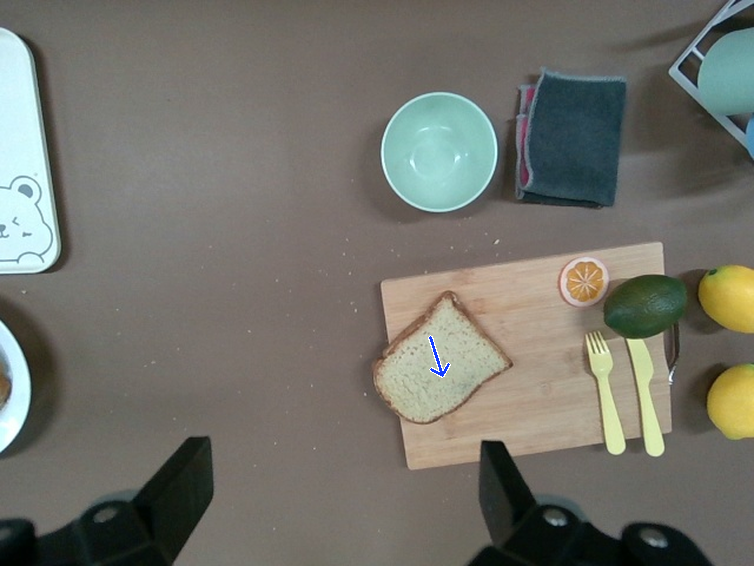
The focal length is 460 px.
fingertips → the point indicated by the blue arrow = 376 mm.
